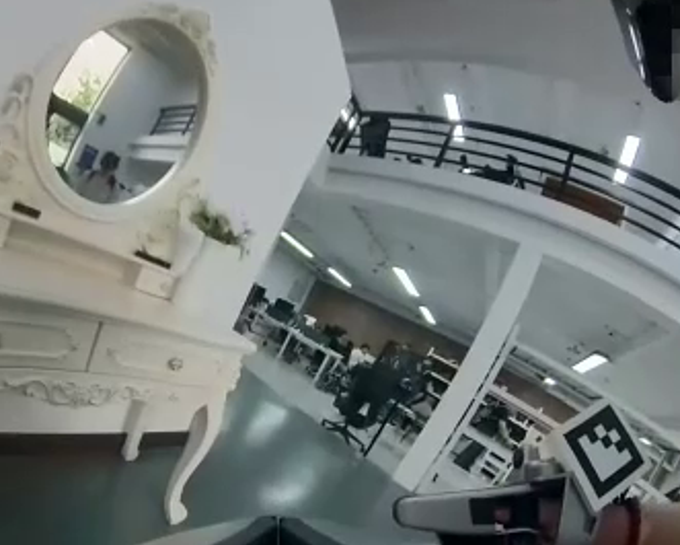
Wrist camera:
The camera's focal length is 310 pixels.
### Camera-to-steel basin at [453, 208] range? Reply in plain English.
I don't see the steel basin anywhere in the frame.

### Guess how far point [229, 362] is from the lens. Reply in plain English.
From the lens, point [229, 362] is about 0.81 meters away.

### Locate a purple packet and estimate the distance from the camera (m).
I can't tell, because I don't see any purple packet.

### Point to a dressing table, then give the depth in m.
[13, 336], 0.33 meters

